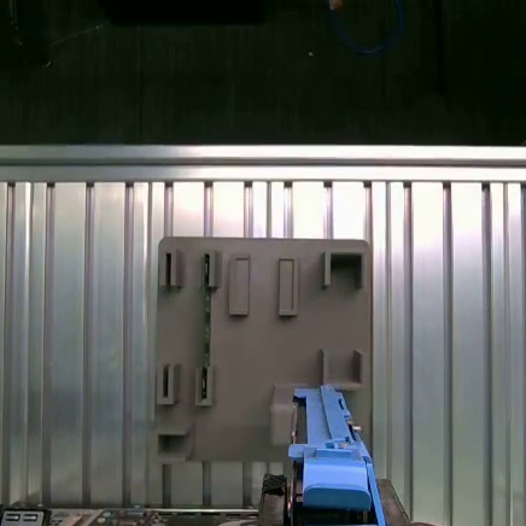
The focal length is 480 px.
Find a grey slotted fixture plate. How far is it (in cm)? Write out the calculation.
Pixel: (286, 322)
Opposite edges: (263, 240), (263, 460)
Span in pixels = 460 - 240 = 220 px
Real span ≈ 21.3 cm
Depth = focal length * real span / span in pixels = 480 * 21.3 / 220 = 46.5 cm
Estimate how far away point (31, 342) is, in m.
0.470
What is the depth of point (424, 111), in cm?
132.1
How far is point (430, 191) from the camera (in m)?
0.480
